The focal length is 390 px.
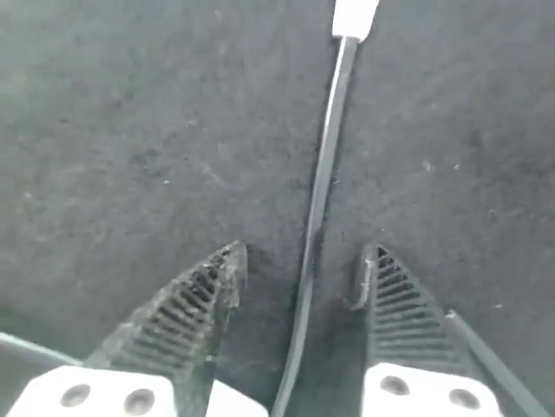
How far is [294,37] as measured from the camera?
11.2 cm

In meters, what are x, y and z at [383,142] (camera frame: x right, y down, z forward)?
(0.033, -0.018, 0.118)

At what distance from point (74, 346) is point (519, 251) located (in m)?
0.15

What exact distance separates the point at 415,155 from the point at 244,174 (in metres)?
0.05

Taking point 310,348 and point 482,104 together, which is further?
point 310,348

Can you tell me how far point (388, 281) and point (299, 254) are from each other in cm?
3.2

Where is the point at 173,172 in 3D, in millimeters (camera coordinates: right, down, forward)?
(-31, -9, 122)

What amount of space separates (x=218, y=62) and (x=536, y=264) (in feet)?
0.39

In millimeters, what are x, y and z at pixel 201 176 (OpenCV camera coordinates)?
(-22, -8, 122)

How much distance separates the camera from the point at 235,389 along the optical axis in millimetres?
140

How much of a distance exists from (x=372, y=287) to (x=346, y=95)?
0.179 feet

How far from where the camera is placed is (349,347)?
0.445 ft

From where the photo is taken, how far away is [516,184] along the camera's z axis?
0.12m

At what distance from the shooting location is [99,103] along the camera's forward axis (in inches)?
4.58

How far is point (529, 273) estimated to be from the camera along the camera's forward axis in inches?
5.03

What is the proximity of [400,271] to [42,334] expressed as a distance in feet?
0.39

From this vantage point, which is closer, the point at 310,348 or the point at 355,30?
the point at 355,30

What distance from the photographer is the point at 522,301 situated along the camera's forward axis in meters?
0.13

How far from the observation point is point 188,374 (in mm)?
81

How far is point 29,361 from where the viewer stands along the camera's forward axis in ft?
0.44
